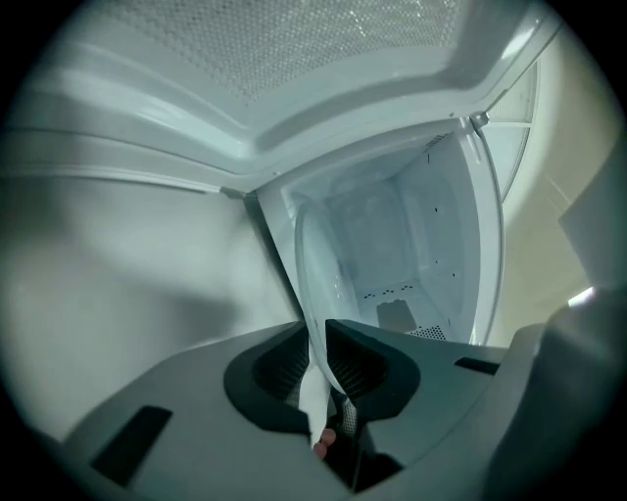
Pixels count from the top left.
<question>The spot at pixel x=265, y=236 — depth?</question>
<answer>about 18.1 centimeters</answer>
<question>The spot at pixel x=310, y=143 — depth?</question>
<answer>about 9.2 centimeters</answer>
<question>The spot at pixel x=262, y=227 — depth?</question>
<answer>about 17.9 centimeters</answer>
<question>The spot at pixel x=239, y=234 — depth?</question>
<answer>about 14.0 centimeters</answer>
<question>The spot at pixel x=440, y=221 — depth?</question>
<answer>about 20.1 centimeters</answer>
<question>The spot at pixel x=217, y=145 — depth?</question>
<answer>about 6.8 centimeters</answer>
